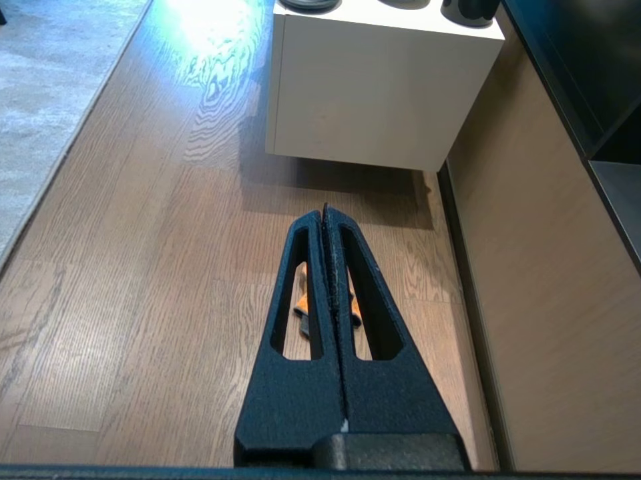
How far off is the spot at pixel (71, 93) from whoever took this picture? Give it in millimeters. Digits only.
1077
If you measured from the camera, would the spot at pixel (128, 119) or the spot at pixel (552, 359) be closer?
spot at pixel (552, 359)
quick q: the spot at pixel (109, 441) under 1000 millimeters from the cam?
yes
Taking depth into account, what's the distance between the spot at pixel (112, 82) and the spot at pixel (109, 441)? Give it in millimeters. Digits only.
938
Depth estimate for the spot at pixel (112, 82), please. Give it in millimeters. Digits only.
1133
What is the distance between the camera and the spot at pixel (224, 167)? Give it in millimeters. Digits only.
1008
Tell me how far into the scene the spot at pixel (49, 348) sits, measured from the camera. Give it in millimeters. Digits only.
692
